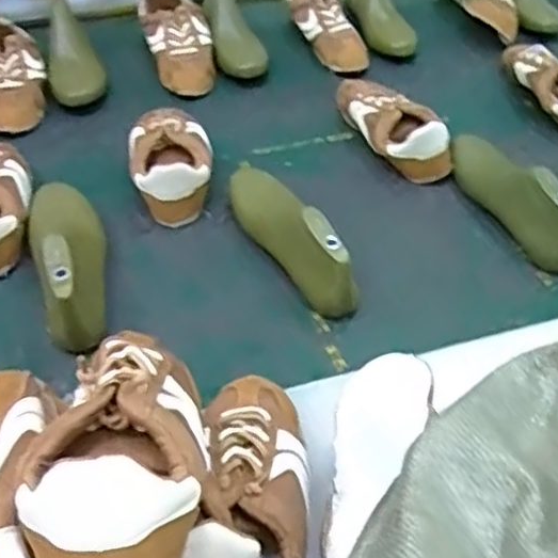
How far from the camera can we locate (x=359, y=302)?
0.783 m

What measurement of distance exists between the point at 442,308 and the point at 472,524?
0.407 metres

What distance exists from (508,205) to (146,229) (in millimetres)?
445

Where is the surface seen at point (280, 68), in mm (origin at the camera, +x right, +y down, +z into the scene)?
(3, -332, 1139)

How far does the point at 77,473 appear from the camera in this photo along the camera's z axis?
33.0cm

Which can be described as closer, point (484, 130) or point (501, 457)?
point (501, 457)

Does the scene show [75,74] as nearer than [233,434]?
No

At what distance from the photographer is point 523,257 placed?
2.761ft

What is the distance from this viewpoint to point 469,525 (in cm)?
39.1

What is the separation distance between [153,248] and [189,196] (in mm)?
76

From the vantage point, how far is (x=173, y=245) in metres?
0.872

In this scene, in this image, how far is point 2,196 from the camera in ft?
2.817

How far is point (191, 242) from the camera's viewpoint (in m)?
0.873

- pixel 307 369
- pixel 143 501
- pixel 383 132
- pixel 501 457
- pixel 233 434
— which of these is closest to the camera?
pixel 143 501

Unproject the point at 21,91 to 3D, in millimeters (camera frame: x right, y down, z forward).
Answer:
(-364, -266, 1035)

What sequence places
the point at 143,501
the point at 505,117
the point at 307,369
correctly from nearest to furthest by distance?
the point at 143,501 < the point at 307,369 < the point at 505,117

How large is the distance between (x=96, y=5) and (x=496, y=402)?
1.010 m

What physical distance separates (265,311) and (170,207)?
0.194 m

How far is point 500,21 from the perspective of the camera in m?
1.178

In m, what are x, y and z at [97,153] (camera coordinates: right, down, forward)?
(-0.241, -0.167, 0.964)

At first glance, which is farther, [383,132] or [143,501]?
[383,132]

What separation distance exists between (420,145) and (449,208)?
88 millimetres

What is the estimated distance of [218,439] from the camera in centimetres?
55.3
